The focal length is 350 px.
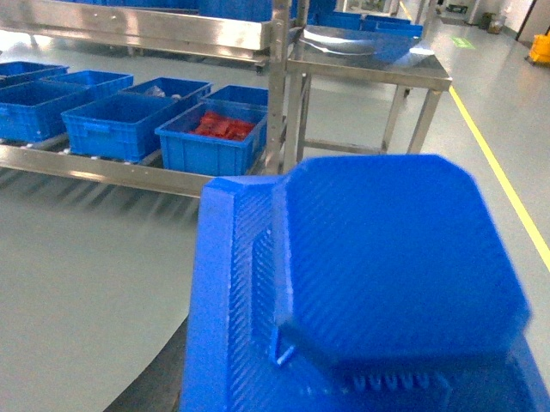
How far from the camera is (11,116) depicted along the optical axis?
1414 millimetres

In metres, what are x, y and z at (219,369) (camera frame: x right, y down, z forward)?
(-0.013, 0.031, 0.068)

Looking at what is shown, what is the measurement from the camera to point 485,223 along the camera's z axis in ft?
0.22

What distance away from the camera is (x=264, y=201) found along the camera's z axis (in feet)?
0.31

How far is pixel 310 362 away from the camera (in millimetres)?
64

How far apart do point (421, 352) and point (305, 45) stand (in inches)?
57.51

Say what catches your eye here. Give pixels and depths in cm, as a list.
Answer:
- bottom shelf [112, 167]: 137.7 cm

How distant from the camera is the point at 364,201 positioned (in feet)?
0.22

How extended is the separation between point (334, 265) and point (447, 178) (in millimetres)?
31

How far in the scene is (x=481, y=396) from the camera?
67mm

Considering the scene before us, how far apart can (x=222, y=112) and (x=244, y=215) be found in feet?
5.53

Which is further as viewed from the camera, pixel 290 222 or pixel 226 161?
pixel 226 161

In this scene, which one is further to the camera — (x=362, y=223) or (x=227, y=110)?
(x=227, y=110)

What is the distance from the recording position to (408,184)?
0.07m

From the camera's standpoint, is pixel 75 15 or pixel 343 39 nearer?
pixel 75 15

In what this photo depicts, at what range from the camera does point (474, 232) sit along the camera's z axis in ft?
0.21

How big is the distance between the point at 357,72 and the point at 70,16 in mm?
906

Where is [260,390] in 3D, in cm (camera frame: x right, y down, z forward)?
(-0.4, 3.3, 6.4)
